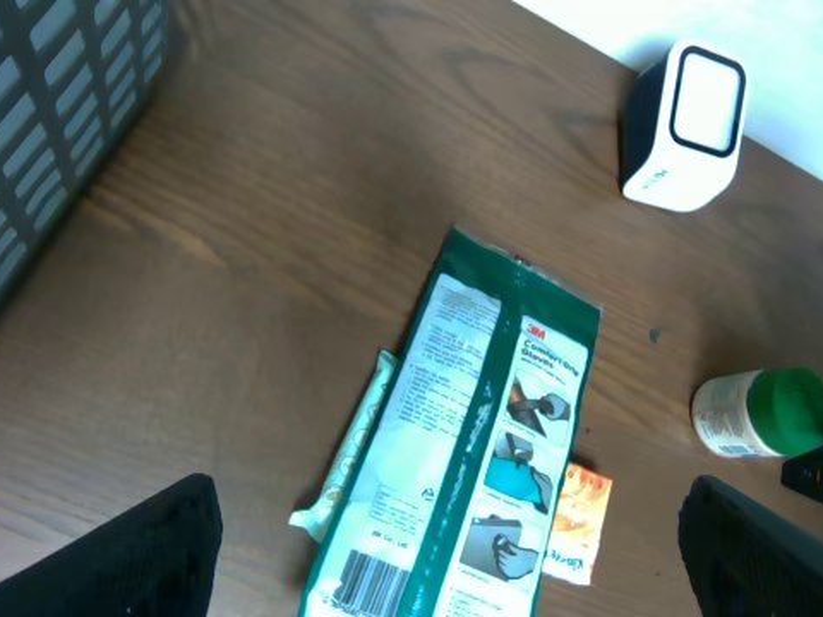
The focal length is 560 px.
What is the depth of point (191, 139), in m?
0.384
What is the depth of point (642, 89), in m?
0.501
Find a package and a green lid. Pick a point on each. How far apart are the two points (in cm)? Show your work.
Package: pixel (432, 549), depth ≈ 32.5 cm
Green lid: pixel (791, 403), depth ≈ 40.3 cm
Gap in the image plane ≈ 26.9 cm
Depth gap = 40.3 - 32.5 = 7.8 cm
Total distance = sqrt(gap in the image plane^2 + depth gap^2) = sqrt(26.9^2 + 7.8^2) = 28.0 cm
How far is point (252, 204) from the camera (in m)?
0.388
